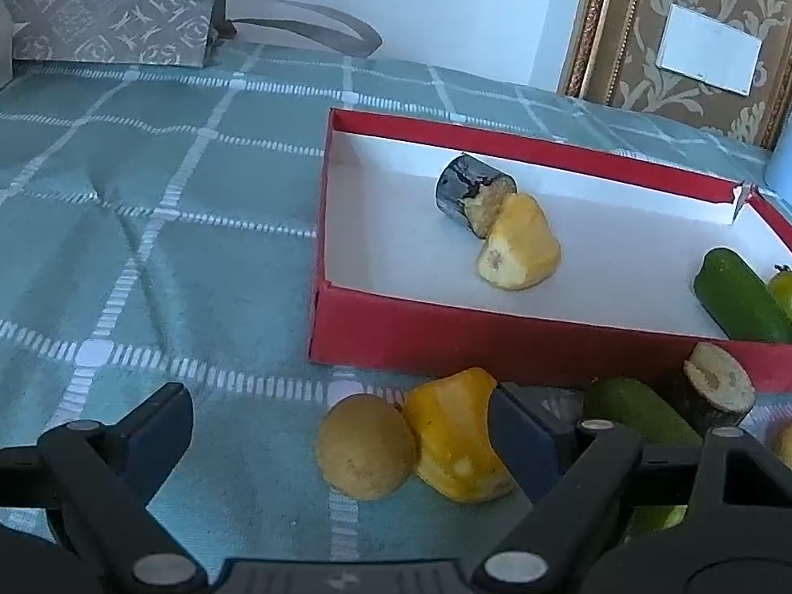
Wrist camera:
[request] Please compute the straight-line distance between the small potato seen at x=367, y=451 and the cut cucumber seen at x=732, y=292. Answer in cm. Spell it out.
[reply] twenty-two centimetres
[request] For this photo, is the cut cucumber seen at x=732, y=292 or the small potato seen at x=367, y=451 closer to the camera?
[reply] the small potato
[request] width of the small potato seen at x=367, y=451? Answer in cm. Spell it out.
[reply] three centimetres
